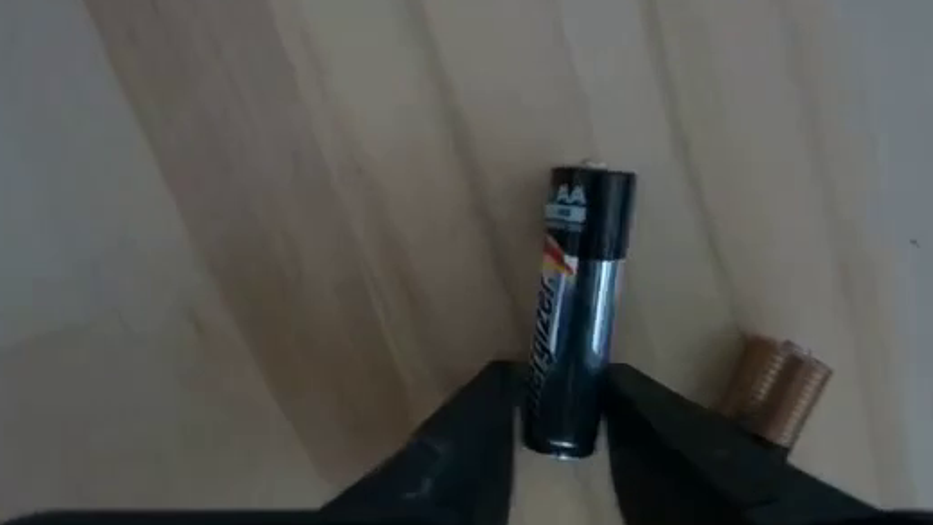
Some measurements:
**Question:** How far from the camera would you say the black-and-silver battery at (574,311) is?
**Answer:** about 9.1 centimeters

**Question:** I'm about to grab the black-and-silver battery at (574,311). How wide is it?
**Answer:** about 1.2 centimeters

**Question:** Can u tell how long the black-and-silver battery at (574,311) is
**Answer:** about 4.5 centimeters

